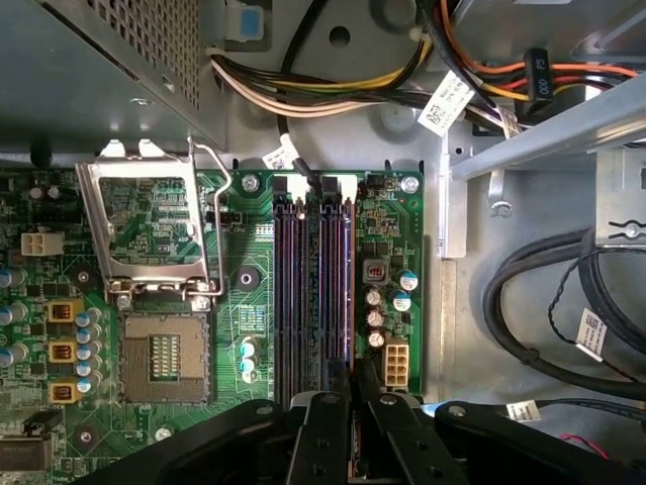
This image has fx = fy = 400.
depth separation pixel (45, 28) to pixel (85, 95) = 3.6 cm
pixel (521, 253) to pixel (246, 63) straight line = 16.0 cm
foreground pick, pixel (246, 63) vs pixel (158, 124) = pixel (158, 124)
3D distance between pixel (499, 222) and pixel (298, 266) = 10.3 cm
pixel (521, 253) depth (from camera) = 19.3 cm
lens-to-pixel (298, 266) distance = 17.7 cm
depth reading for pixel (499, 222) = 19.8 cm
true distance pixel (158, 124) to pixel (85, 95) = 3.0 cm
